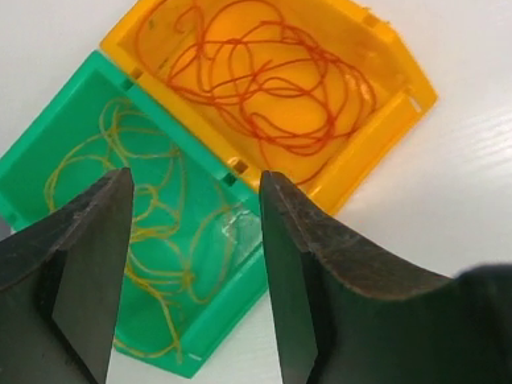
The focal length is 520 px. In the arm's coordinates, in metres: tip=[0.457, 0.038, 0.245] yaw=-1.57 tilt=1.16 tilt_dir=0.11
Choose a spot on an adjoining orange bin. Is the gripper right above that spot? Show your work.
Adjoining orange bin: pixel (277, 69)
Where the gripper would land: (290, 224)
Error right in the picture ≈ -0.003 m
Error up in the picture ≈ 0.111 m
Picture right, in the arm's axes = (cos(yaw), sin(yaw)) = (cos(-1.57), sin(-1.57)) = (0.001, -1.000)
Picture up, in the arm's axes = (-sin(yaw), cos(yaw)) = (1.000, 0.001)
Move = error right * picture right + error up * picture up = -0.003 * (0.001, -1.000) + 0.111 * (1.000, 0.001) = (0.111, 0.003) m
Target = tip + move = (0.457, 0.038) + (0.111, 0.003) = (0.568, 0.041) m
Distance to move = sqrt(0.111^2 + 0.003^2) = 0.111 m
Lined up (within 0.02 m)? 0.111 >= 0.02, so no
